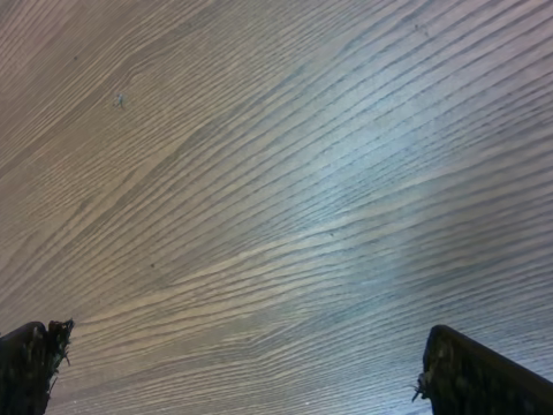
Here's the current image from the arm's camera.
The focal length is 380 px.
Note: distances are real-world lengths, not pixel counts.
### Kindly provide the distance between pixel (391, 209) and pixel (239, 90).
Roughly 16.1 centimeters in a straight line.

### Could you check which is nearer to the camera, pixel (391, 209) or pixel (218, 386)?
Should be pixel (391, 209).

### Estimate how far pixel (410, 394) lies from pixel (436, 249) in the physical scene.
Somewhere around 11.6 centimeters.

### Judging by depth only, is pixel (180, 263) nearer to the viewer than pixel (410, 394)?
no

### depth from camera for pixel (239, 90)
It's about 32.3 centimeters away.

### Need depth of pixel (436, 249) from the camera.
Its depth is about 28.4 centimeters.

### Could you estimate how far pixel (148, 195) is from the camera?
It's 36.3 centimeters away.

